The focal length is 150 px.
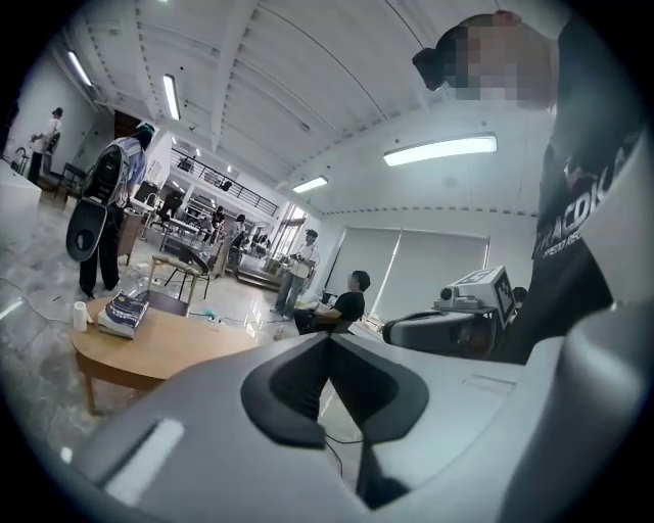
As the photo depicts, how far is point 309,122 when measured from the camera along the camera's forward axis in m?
1.79

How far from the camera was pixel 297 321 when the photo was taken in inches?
77.62

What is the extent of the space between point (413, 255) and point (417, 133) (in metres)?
2.29

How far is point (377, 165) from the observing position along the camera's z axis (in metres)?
2.23

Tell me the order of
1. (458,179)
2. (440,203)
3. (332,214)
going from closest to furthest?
(458,179) → (440,203) → (332,214)

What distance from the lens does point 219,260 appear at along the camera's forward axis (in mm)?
3042

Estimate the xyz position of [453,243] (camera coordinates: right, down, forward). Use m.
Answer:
(2.417, -0.298, 2.458)

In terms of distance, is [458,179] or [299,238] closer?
[458,179]

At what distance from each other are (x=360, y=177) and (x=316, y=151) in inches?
36.89

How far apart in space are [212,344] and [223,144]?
14.499 ft

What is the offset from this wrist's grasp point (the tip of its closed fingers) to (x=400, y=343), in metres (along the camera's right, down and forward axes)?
(0.063, 0.029, 0.021)

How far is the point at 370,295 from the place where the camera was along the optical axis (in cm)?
336.1

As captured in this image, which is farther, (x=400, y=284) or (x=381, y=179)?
(x=400, y=284)

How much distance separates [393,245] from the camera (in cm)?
337.5

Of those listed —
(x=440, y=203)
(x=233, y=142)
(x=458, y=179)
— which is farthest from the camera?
(x=233, y=142)

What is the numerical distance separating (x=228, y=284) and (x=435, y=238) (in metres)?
4.51

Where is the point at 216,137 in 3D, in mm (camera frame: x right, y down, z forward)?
(-2419, -2672, 2401)

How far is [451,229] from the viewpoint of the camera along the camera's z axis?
2421 mm

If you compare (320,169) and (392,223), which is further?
(392,223)

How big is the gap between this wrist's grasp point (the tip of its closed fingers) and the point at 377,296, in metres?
3.40

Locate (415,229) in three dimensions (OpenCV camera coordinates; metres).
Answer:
(1.877, -0.634, 2.974)

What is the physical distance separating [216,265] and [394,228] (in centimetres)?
416.6

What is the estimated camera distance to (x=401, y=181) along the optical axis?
2.34 m

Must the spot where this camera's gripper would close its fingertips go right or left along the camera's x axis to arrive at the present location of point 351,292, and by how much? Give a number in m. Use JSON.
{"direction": "right", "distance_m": 0.269}

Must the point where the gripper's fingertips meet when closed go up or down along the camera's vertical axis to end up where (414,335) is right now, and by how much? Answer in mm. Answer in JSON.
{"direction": "down", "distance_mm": 21}

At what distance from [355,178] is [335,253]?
7.554 feet

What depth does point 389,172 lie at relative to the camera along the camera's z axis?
7.374ft
